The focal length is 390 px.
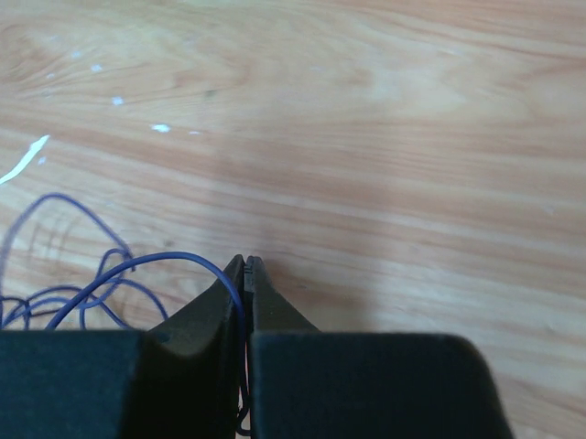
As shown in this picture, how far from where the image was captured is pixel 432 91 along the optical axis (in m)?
0.152

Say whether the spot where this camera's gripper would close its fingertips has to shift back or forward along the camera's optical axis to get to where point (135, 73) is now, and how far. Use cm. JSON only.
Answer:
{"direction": "forward", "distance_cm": 2.4}

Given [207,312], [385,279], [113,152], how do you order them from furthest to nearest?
1. [113,152]
2. [385,279]
3. [207,312]

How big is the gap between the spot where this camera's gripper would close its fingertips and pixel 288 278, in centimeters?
1.6

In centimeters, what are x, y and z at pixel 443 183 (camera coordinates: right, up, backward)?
(5.5, 1.3, -14.8)

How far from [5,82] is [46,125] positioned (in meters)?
0.035

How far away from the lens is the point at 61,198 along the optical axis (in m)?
0.170

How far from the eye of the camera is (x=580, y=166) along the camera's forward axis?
0.467ft

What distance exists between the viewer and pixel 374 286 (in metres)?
0.146

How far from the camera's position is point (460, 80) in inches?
5.96

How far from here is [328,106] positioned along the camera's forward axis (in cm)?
15.7

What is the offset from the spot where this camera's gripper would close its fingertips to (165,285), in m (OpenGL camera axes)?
(-0.035, -0.008, -0.009)

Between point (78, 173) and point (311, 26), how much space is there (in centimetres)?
12.0

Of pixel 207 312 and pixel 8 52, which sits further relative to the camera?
pixel 8 52

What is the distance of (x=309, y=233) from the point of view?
0.152m

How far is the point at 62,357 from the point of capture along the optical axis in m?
0.031

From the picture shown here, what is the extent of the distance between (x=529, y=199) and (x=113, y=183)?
163mm

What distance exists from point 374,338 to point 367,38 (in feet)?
0.495

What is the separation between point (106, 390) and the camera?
3.0 cm

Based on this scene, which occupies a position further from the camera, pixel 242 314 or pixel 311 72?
pixel 311 72

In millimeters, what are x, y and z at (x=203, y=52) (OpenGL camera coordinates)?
(-39, 73, -168)

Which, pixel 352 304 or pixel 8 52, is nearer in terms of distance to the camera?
pixel 352 304

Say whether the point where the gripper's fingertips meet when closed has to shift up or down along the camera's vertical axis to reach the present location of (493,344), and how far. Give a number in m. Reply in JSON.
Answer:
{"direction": "down", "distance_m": 0.024}

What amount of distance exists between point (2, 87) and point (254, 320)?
0.187 m

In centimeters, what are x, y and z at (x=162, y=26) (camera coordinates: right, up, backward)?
(-5.9, 8.7, -17.3)

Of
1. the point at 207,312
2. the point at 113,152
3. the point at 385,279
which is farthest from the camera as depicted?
the point at 113,152

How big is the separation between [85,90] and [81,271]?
8.4cm
